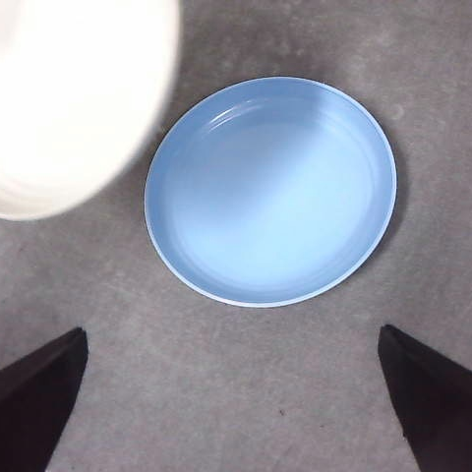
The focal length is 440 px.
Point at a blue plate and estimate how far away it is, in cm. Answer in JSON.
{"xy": [271, 192], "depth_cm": 37.1}
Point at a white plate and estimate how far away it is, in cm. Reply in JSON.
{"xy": [38, 98], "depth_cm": 30.3}
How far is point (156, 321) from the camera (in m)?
0.359
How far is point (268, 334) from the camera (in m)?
0.336
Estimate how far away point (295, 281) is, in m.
0.337
